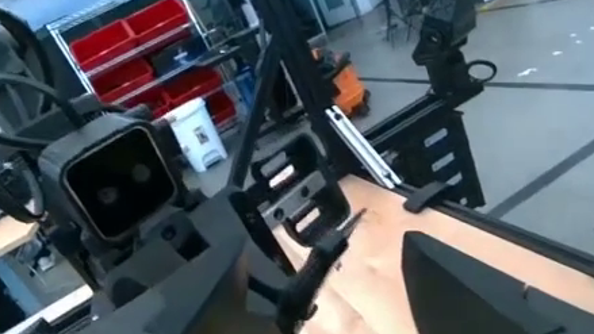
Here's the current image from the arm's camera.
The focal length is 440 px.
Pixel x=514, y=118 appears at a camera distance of 247.8 cm.
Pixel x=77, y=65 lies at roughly 382.5 cm from the camera.
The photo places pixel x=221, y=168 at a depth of 369.6 cm.
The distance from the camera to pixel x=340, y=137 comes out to 64.8 cm.
